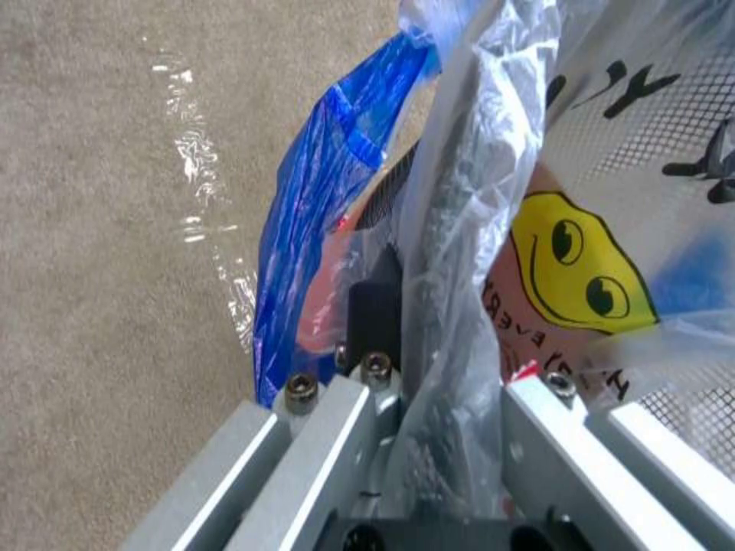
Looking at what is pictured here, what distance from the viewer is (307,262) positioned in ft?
0.518

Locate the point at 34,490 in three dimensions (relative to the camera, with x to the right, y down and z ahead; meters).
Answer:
(-0.308, 0.150, 0.344)

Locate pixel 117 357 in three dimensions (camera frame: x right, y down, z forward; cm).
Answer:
(-26.6, 6.6, 39.6)

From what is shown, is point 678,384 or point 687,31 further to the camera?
point 678,384

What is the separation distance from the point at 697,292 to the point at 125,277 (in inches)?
19.27

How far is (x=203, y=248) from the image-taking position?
461 millimetres

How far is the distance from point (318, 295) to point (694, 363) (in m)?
0.180

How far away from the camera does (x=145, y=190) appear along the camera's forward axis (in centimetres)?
44.3

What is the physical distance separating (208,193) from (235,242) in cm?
5.8

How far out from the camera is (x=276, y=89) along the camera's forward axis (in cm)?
55.8

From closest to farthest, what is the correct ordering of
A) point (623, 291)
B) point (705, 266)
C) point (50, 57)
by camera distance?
point (705, 266), point (623, 291), point (50, 57)

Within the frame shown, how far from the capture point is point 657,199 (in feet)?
0.581

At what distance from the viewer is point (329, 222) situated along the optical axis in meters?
0.151

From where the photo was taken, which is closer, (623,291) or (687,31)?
(687,31)

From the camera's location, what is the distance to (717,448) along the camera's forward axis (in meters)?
0.172

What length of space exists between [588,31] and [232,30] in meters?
0.517

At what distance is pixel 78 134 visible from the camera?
0.422 metres

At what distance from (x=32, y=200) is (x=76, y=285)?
0.081 metres

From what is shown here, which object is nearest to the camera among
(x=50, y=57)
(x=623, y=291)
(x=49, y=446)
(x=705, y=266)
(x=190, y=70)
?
(x=705, y=266)

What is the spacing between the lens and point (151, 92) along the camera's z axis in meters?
0.469

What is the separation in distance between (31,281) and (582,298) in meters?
0.490

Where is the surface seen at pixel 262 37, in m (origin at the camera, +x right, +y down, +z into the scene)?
(-0.159, -0.271, 0.567)

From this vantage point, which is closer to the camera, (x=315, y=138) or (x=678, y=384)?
(x=315, y=138)
